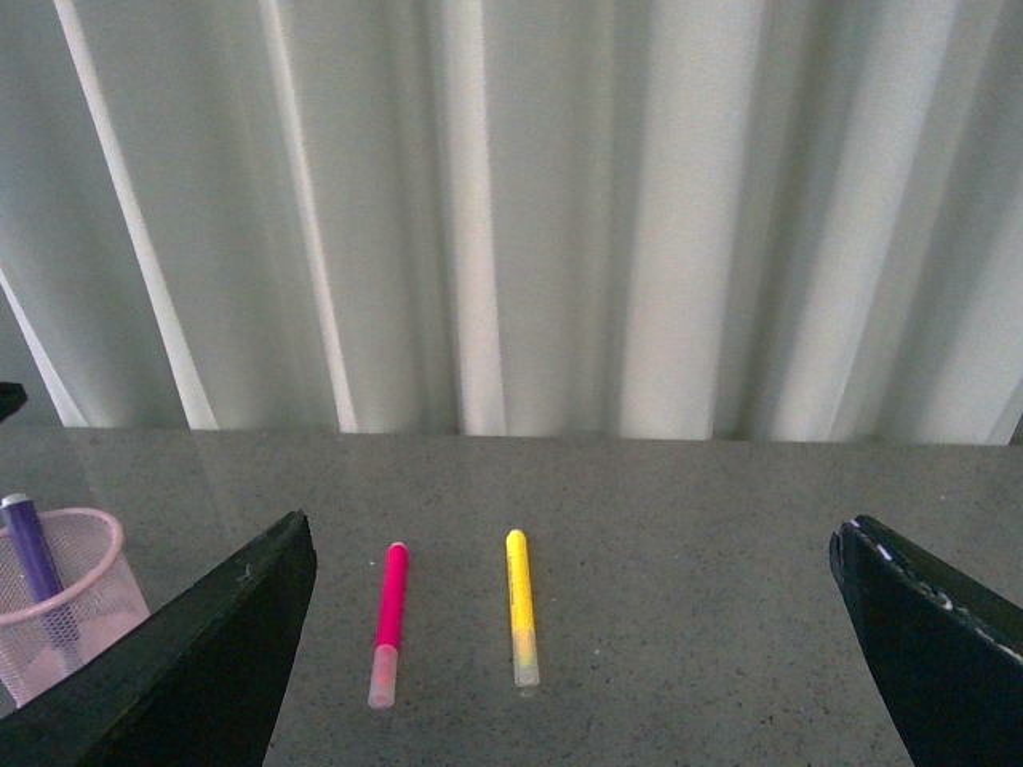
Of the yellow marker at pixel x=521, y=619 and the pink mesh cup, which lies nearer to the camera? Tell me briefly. That's the pink mesh cup.
